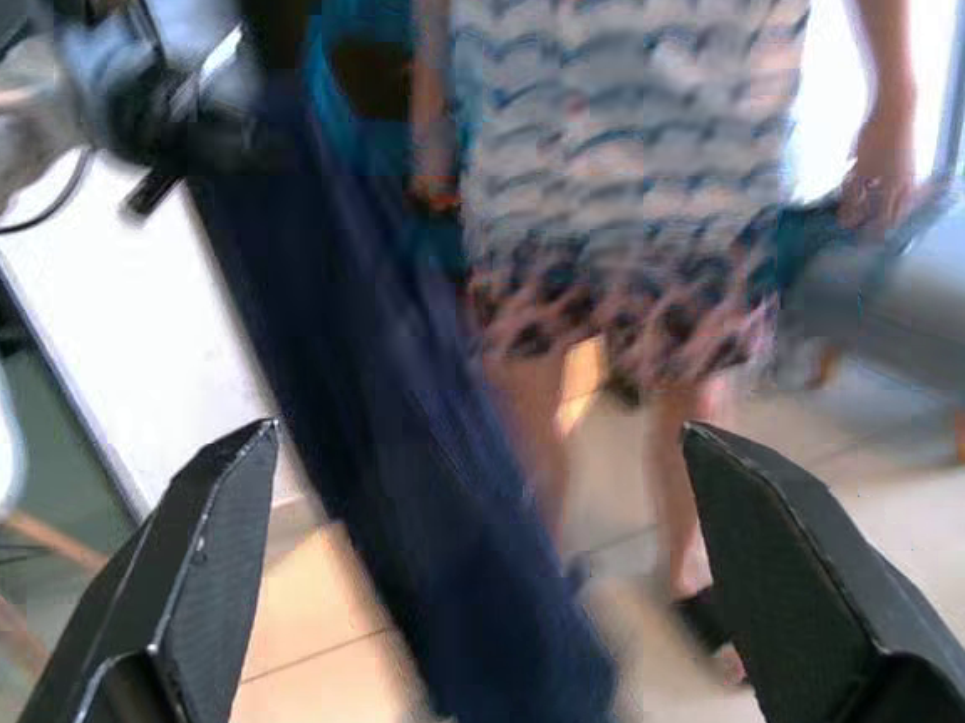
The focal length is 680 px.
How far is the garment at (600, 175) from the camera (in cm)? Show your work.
Real size ~ 34.1 cm
Edges: (464, 175), (783, 175)
Size in pixels = 783 - 464 = 319 px
Depth = focal length * real size / size in pixels = 680 * 34.1 / 319 = 72.7 cm
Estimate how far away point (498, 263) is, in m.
0.829
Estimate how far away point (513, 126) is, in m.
0.726
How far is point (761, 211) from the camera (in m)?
0.725
